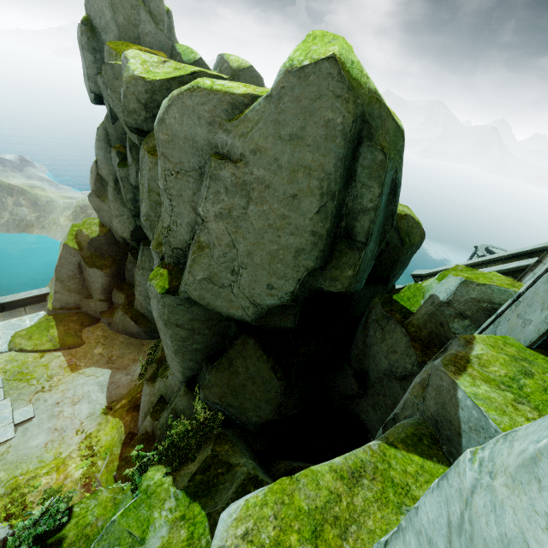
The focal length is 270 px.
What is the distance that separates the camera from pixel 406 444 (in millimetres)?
3260

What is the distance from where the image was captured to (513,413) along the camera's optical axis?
2916mm

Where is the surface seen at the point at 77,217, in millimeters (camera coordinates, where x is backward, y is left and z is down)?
(-47250, 33887, -9671)

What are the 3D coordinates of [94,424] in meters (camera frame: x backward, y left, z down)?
(-14.31, 9.37, 7.85)

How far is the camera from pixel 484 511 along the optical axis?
137 cm

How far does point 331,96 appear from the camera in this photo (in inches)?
167

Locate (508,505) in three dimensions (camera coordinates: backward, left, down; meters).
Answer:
(-1.26, -1.08, 1.07)

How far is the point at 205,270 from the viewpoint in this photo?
19.6 ft

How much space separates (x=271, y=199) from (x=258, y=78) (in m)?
9.12

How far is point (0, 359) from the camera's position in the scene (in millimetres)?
16531

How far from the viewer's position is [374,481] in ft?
8.99

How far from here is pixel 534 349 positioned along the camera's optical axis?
4.44 metres

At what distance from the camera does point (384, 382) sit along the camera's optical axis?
21.9 ft

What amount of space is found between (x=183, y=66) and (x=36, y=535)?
42.3 feet

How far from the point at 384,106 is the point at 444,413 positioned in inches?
191

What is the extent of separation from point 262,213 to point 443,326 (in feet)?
15.0

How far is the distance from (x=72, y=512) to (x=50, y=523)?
0.71 meters

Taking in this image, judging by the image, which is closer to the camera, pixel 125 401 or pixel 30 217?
pixel 125 401

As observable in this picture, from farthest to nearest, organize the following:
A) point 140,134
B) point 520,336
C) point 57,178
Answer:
1. point 57,178
2. point 140,134
3. point 520,336

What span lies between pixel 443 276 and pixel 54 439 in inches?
740

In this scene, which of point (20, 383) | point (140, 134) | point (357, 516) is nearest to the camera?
point (357, 516)

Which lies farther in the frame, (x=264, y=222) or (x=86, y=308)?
(x=86, y=308)

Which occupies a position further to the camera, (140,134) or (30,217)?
(30,217)
